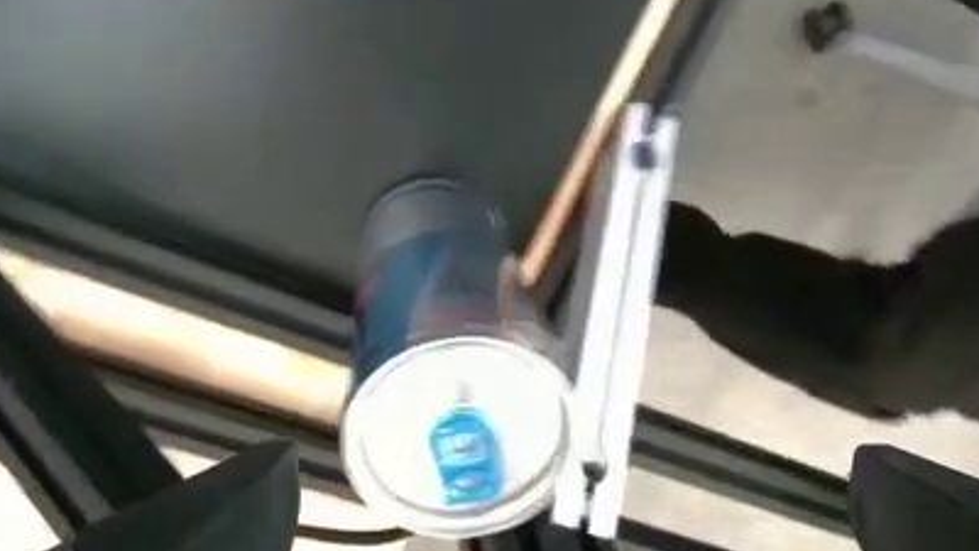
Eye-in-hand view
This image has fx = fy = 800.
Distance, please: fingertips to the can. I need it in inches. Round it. 3 inches.
